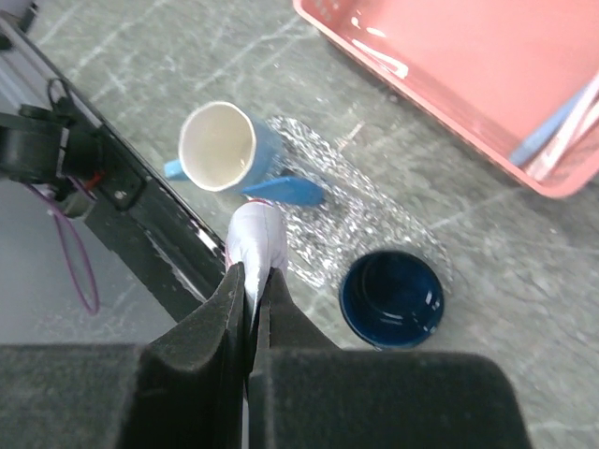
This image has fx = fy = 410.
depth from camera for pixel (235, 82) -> 0.493 m
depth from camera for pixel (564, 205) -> 0.395 m
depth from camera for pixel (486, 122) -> 0.409 m
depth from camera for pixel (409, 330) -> 0.377 m
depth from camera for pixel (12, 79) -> 0.608 m
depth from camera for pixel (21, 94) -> 0.603 m
